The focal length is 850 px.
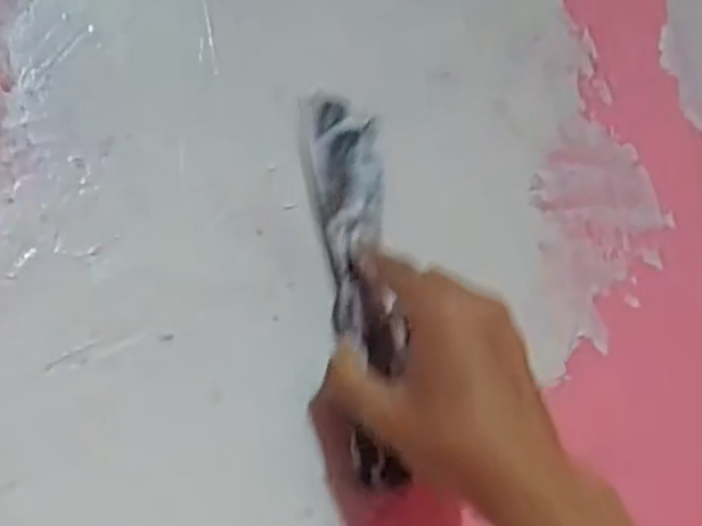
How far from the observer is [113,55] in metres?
0.40

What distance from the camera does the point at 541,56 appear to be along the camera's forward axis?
0.56m

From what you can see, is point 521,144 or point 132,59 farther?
point 521,144

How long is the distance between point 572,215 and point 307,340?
0.21 metres

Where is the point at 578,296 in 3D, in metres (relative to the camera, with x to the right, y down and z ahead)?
(0.140, 0.021, 0.532)

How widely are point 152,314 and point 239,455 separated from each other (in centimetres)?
7.5

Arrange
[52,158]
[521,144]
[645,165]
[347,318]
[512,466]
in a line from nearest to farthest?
[512,466] → [52,158] → [347,318] → [521,144] → [645,165]

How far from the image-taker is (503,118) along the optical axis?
0.53 metres

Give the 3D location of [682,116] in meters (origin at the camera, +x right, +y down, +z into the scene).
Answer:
(0.239, -0.106, 0.629)

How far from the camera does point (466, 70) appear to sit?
529 mm

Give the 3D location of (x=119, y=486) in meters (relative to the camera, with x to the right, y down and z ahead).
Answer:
(-0.098, 0.095, 0.355)

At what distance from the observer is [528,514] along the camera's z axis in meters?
0.33

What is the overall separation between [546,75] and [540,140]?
0.05 metres

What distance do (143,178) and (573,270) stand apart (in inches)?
10.94

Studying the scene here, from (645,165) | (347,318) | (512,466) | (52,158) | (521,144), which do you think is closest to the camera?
(512,466)

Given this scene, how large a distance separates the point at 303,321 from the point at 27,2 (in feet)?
0.65

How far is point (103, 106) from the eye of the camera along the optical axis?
0.39 meters

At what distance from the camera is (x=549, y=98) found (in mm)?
557

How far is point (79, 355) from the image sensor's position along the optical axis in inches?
14.10

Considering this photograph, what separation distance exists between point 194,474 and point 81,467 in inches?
1.94

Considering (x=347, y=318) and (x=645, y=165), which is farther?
(x=645, y=165)

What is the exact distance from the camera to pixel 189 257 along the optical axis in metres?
0.40

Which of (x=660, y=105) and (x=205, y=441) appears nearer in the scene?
(x=205, y=441)
